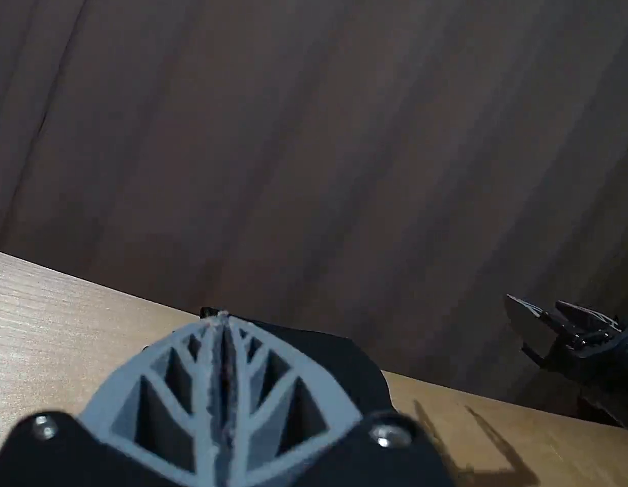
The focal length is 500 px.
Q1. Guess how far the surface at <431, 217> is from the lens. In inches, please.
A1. Roughly 46.7 inches.

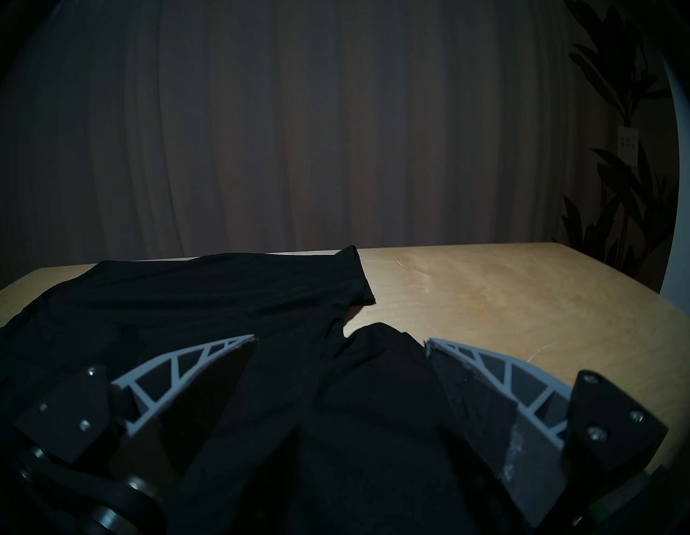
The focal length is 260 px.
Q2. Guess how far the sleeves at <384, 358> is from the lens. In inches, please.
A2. Roughly 7.7 inches.

